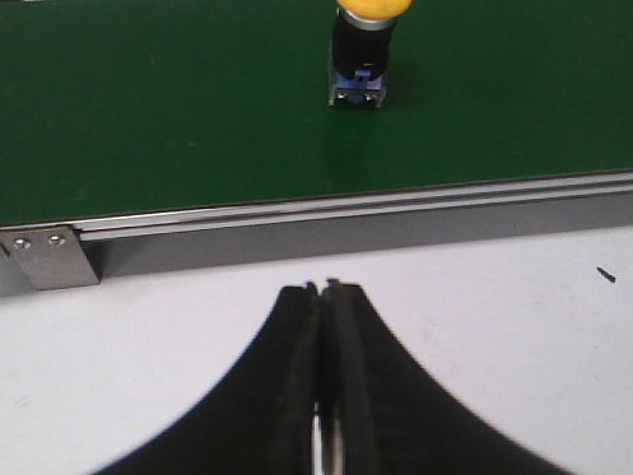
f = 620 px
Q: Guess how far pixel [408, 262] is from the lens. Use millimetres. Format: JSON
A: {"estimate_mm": 379}
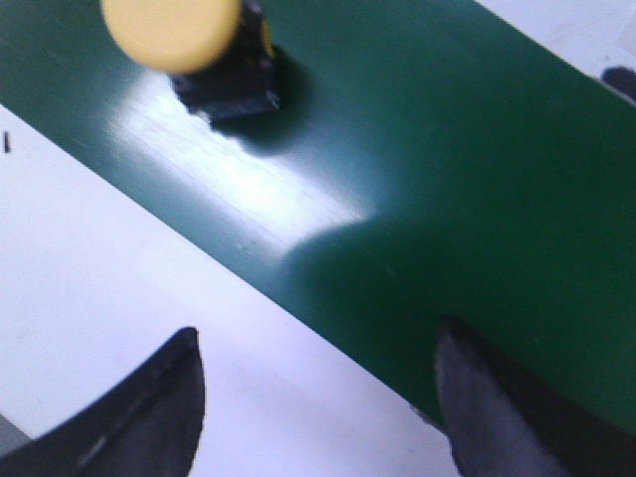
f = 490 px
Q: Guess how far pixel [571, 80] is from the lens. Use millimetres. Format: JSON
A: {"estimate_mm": 197}
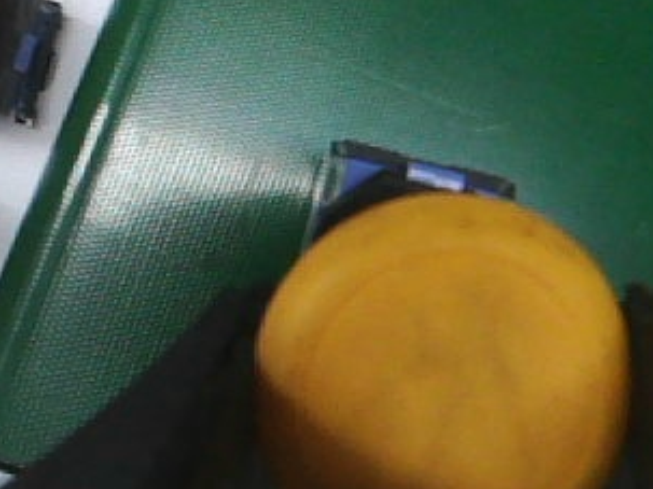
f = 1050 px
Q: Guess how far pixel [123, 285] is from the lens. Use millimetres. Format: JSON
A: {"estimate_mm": 197}
